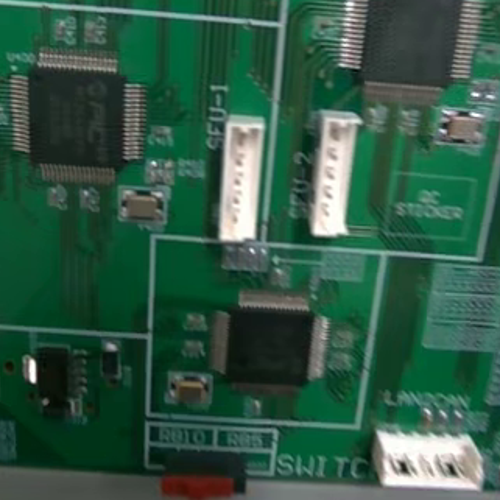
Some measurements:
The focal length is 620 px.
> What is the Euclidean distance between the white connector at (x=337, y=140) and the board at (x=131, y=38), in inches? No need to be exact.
1 inch.
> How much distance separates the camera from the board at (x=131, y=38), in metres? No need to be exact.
0.06 metres.
